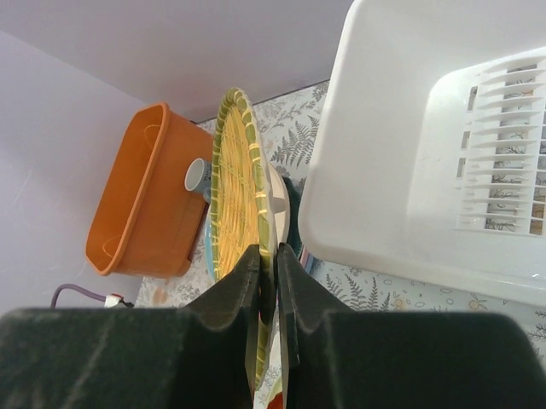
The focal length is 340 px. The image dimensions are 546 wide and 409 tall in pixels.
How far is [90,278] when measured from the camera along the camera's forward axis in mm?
867

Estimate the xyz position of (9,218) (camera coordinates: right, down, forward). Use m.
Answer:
(-0.601, 0.024, 0.756)

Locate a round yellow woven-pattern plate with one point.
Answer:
(237,183)

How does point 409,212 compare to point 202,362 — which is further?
point 409,212

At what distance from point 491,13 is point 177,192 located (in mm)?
574

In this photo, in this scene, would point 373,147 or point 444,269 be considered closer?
point 444,269

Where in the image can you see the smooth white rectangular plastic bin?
(375, 162)

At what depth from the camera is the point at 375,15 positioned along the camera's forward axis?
329 millimetres

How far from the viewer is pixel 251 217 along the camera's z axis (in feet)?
0.626

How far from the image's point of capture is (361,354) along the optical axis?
0.031 m

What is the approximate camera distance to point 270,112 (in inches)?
27.34

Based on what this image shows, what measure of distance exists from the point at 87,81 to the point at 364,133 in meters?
0.801

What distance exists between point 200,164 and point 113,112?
0.400 metres

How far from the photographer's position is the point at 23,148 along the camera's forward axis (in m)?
0.766

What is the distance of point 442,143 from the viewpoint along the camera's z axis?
1.213ft

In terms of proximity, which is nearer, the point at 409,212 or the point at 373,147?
the point at 373,147

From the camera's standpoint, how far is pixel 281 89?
67.2 cm

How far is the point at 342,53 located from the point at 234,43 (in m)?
0.317

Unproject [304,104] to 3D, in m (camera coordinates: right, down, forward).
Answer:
(0.058, -0.192, 0.617)
